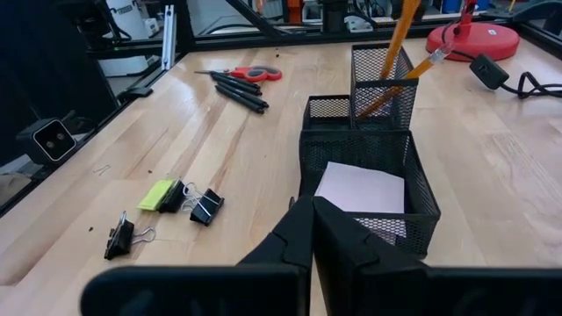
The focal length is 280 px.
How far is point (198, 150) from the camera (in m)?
0.370
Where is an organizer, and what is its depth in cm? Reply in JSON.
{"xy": [371, 149], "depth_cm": 27.8}
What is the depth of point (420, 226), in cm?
19.7
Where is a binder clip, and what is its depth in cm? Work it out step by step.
Location: (209, 202)
Edges: (194, 220), (206, 189)
Size in pixels = √((206 − 194)² + (220 − 189)²) = 33 px
True size ≈ 3.3 cm
Depth = focal length × true size / size in pixels = 280 × 3.3 / 33 = 28.0 cm
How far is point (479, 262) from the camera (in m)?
0.215
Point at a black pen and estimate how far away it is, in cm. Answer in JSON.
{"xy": [231, 95], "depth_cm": 47.4}
